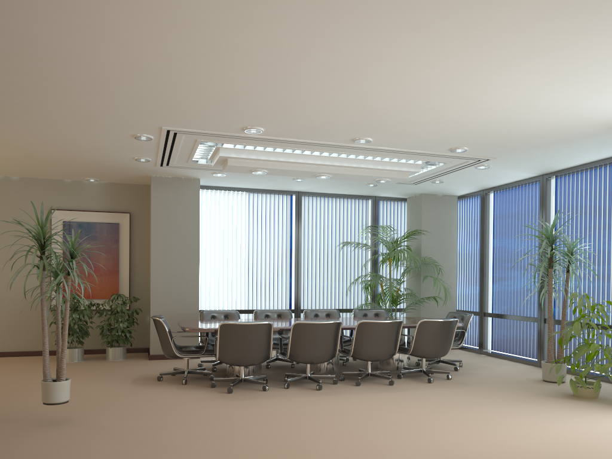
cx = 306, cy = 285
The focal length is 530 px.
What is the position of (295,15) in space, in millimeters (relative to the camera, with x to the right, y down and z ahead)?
(-67, -1723, 3358)

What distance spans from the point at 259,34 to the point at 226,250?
21.0ft

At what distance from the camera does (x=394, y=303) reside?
376 inches

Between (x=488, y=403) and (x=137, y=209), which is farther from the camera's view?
(x=137, y=209)

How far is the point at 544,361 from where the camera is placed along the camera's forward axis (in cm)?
730

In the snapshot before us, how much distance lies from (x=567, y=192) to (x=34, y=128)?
289 inches

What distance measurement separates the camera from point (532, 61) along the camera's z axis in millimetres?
4039

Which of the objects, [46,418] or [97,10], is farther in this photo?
[46,418]

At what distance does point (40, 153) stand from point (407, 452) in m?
6.22

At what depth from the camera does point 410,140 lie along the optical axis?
20.8ft

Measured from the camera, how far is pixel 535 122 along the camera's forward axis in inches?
220

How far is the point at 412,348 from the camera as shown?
702 cm

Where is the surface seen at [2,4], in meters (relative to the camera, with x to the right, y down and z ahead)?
(-1.88, -1.74, 3.26)

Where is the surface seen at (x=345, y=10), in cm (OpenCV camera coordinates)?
(25, -172, 329)

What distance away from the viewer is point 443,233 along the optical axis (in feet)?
33.9

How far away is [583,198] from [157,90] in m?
6.19

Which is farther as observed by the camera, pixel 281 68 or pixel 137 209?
pixel 137 209

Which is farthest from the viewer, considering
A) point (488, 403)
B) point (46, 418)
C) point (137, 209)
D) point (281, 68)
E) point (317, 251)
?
point (317, 251)

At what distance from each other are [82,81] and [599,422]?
5707 millimetres

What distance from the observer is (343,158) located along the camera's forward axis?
7.32 m

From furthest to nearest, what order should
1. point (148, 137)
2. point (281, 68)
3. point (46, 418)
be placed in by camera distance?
point (148, 137) → point (46, 418) → point (281, 68)

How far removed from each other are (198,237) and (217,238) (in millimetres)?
885

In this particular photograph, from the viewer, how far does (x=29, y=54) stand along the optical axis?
157 inches
